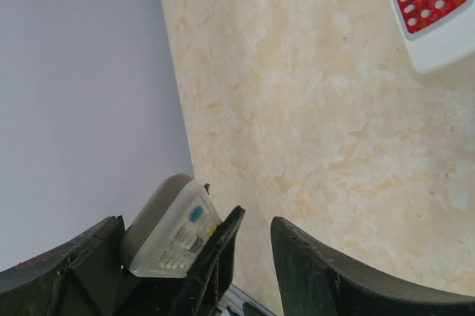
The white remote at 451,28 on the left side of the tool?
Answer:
no
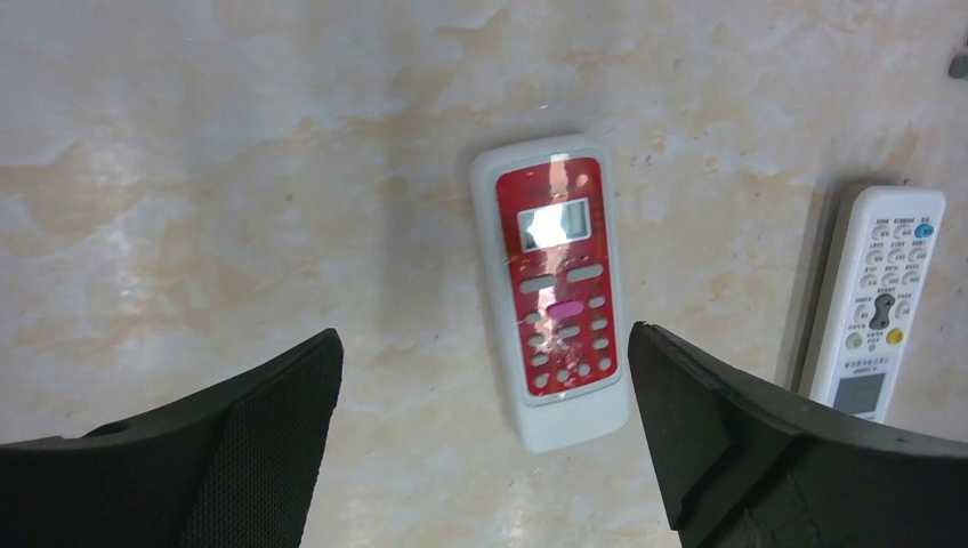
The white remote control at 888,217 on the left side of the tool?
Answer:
no
